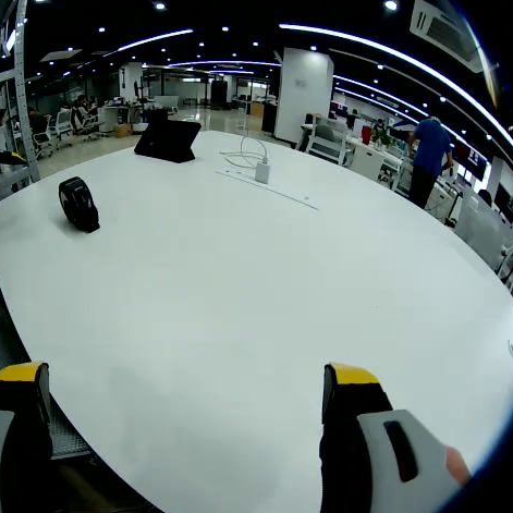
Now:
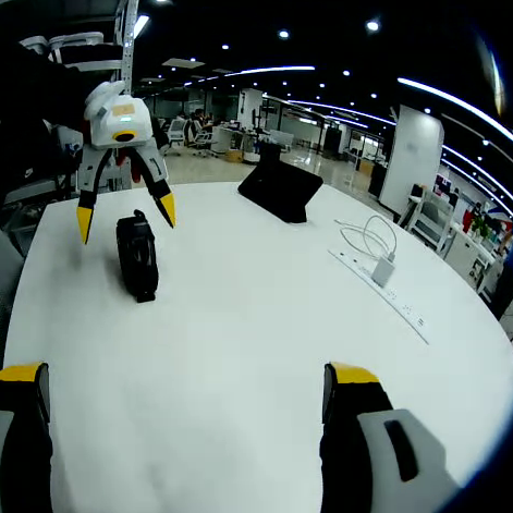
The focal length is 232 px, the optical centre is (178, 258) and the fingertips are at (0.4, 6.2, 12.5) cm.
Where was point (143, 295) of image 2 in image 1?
[91, 227]
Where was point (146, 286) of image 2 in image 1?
[91, 221]
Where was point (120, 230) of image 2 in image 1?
[64, 188]
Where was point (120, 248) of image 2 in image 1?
[65, 204]
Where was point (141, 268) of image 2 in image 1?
[84, 211]
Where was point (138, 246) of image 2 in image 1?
[80, 193]
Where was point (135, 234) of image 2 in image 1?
[75, 186]
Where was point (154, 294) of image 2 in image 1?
[98, 224]
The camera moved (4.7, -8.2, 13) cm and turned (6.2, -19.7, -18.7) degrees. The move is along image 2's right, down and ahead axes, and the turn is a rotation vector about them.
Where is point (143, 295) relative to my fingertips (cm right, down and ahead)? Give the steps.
In image 1: (91, 227)
Lens distortion: too large to triangulate
Depth ≈ 29.1 cm
Right of the camera = (x - centre x) × depth / focal length = (143 - 178) × 29.1 / 232 = -4.4 cm
Down from the camera = (y - centre y) × depth / focal length = (295 - 258) × 29.1 / 232 = 4.6 cm
Offset = (right, down, depth) - fingertips = (-4.4, 4.6, 29.1) - (0.4, 6.2, 12.5) = (-4.8, -1.6, 16.6) cm
Would closing now pinch that exact spot? no
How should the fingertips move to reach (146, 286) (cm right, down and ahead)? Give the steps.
In image 1: (91, 221)
Lens distortion: too large to triangulate
Depth ≈ 28.8 cm
Right of the camera ≈ -4.1 cm
Down from the camera ≈ 3.6 cm
Offset = (right, down, depth) - fingertips = (-4.1, 3.6, 28.8) - (0.4, 6.2, 12.5) = (-4.5, -2.6, 16.3) cm
Would closing now pinch that exact spot? no
